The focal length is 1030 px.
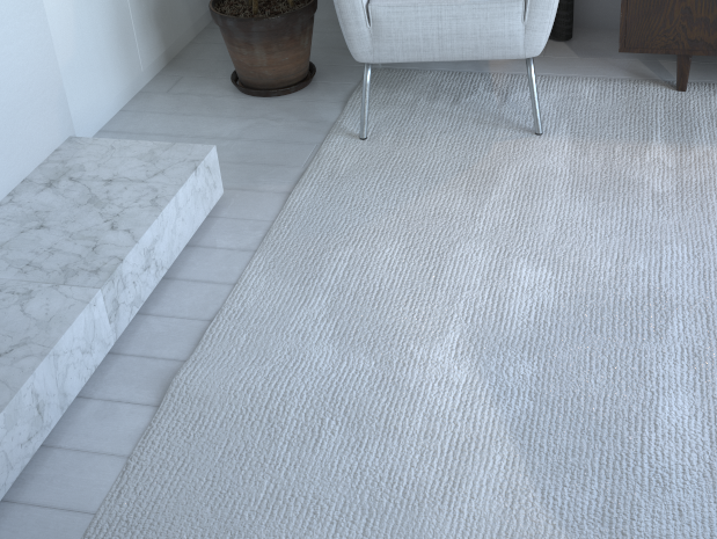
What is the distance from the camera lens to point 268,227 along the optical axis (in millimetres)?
2430

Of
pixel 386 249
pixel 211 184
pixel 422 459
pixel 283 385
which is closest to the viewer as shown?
pixel 422 459

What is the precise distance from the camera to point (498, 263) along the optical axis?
222cm

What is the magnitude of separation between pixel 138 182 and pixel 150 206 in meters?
0.12

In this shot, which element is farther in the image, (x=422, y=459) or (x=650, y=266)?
(x=650, y=266)

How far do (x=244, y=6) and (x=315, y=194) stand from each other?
77cm

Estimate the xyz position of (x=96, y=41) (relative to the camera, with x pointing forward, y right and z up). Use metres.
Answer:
(2.83, -0.72, 0.63)

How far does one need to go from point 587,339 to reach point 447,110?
1.05m

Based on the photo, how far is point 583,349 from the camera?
6.45 ft

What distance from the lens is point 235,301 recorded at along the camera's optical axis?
86.3 inches

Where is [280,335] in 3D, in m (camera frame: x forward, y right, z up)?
(2.08, -0.15, -0.13)

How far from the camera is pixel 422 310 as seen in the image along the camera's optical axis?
211cm

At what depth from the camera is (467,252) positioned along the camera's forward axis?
2.27 meters

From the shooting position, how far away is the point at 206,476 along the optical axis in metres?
1.80

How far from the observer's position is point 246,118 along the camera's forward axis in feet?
9.56

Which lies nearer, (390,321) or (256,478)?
(256,478)

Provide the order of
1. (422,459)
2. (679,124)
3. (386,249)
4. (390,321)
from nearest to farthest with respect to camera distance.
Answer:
(422,459) < (390,321) < (386,249) < (679,124)

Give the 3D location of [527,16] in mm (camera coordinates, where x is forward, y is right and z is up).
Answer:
(2510, 423, 631)

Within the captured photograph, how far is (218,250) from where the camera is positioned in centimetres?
237

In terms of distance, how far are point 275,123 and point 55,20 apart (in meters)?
0.64

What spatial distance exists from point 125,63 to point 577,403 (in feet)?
5.85

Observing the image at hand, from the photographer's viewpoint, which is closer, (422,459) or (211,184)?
(422,459)

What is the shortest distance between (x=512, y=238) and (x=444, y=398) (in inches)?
21.1
